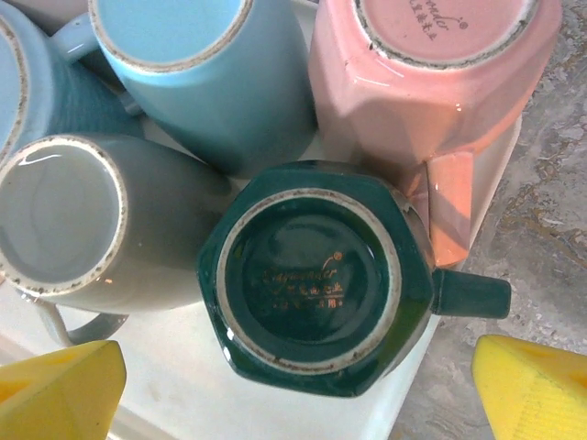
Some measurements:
Prompt: If the image is turned a quarter turn counterclockwise, does the pink faceted mug at 440,64 end up lower or higher than the dark green mug at 317,280?
Options: lower | higher
Response: higher

Prompt: If you kept only the pixel columns with index above width / 2, would the grey mug at 64,220 still be visible?
Options: no | yes
Response: no

Prompt: If this photo were flipped left-to-right, would the dark green mug at 317,280 appear to the right or left of the grey mug at 64,220?
Options: left | right
Response: left

Prompt: Once the image is turned upside down by a half-turn rotation, is the pink faceted mug at 440,64 on the left or right of the light blue mug at 193,54?
Options: left | right
Response: left

